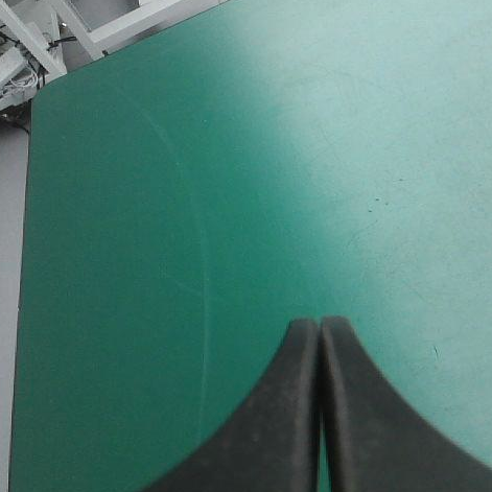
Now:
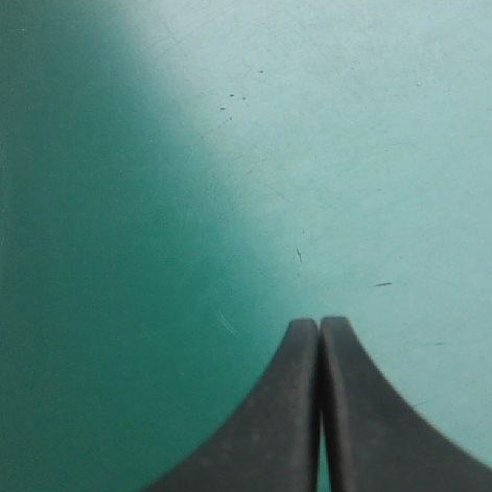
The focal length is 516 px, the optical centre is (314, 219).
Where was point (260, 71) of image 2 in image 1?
[400, 179]
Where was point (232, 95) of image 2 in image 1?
[377, 199]
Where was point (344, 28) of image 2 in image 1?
[472, 145]
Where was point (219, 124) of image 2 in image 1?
[367, 225]
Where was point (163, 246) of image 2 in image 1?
hidden
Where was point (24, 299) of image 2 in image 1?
[225, 358]
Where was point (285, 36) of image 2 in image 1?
[421, 147]
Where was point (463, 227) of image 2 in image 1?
out of view
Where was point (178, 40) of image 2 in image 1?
[330, 143]
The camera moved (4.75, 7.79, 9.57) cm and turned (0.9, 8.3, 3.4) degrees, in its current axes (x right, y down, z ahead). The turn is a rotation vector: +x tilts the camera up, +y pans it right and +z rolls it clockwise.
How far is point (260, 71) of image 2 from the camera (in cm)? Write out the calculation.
Same point in image 1: (400, 179)
Lens distortion: small
With the camera's turn undone = (400, 179) rotated by (-0.9, -8.3, -3.4) degrees = (322, 185)
Parallax in y = 185 − 71 = 114 px
Pixels from centre = 185 − 219 = -34 px
Depth = (focal length × move down − pixels from centre × move ahead) / parallax = (516 × 7.79 − (-34) × 9.57) / 114 = (4019.64 − (-325.38)) / 114 = 4345.02 / 114 = 38.1 cm
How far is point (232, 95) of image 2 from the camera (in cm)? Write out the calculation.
Same point in image 1: (377, 199)
Lens distortion: small
With the camera's turn undone = (377, 199) rotated by (-0.9, -8.3, -3.4) degrees = (301, 206)
Parallax in y = 206 − 95 = 111 px
Pixels from centre = 206 − 219 = -13 px
Depth = (focal length × move down − pixels from centre × move ahead) / parallax = (516 × 7.79 − (-13) × 9.57) / 111 = (4019.64 − (-124.41)) / 111 = 4144.05 / 111 = 37.3 cm
